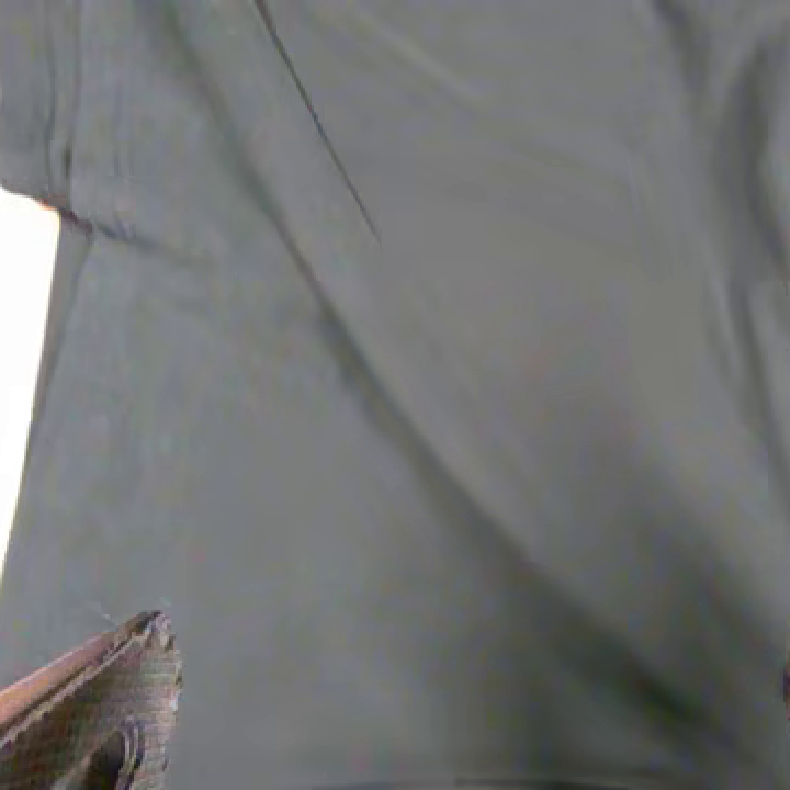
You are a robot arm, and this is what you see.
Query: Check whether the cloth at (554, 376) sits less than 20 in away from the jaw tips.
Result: yep
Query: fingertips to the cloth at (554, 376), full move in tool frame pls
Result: right by 1.2 in / down by 2.6 in / forward by 9.1 in
